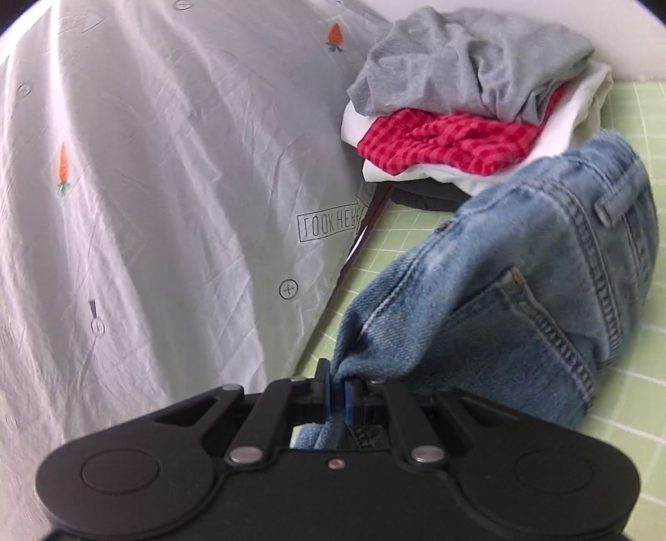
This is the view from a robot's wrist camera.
(1) Does the point at (454, 107) or the point at (259, 265) sit farther from the camera? Tell me briefly.
Solution: The point at (259, 265), I'd say.
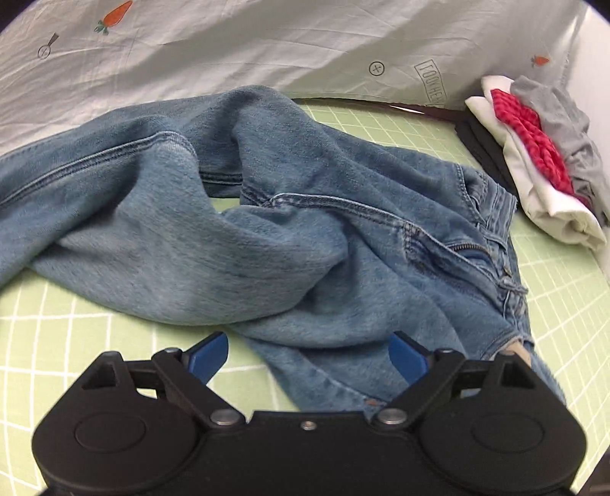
(2) Does the point at (89, 189) or the point at (549, 235) sit farther from the camera? Tell me briefly.
Solution: The point at (549, 235), I'd say.
